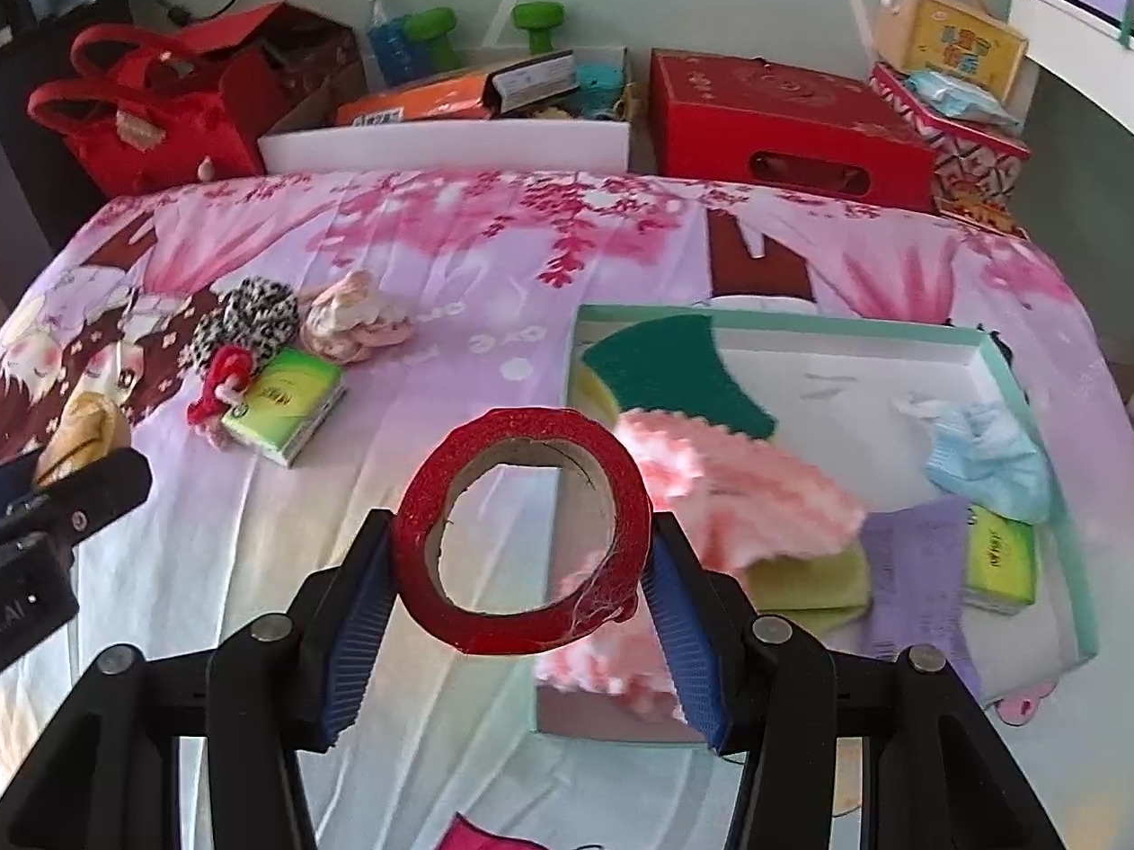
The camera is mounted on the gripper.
If a hand at the photo's centre retreats from the lilac cloth located at (x=911, y=548), does it go left or right? Format: JSON
Answer: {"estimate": "left"}
Does dragging the fluffy pink-and-white cloth located at (x=741, y=499) leftward take it away from the middle of the image? Format: JSON
Answer: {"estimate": "no"}
